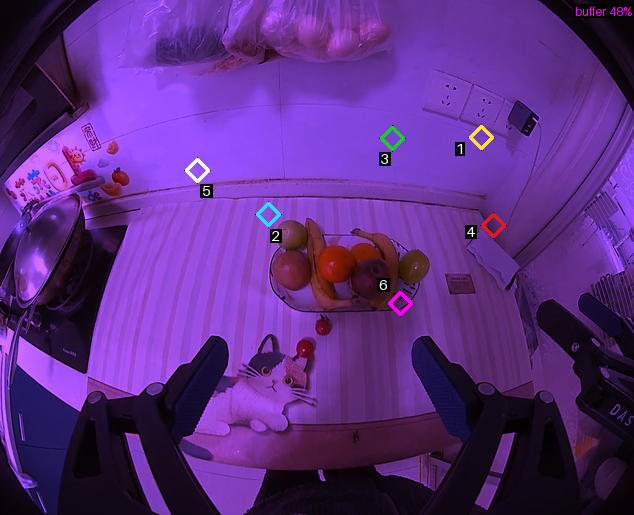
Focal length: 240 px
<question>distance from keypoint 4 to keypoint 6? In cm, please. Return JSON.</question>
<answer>{"estimate_cm": 43.0}</answer>
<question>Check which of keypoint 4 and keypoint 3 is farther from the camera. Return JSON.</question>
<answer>{"estimate": "keypoint 4"}</answer>
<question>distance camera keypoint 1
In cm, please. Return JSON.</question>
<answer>{"estimate_cm": 39.7}</answer>
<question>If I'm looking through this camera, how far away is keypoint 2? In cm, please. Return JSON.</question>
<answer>{"estimate_cm": 53.5}</answer>
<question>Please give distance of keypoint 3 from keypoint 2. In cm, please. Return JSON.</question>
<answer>{"estimate_cm": 32.0}</answer>
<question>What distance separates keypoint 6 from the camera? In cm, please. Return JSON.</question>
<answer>{"estimate_cm": 41.6}</answer>
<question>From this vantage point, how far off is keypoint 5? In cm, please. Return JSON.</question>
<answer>{"estimate_cm": 48.5}</answer>
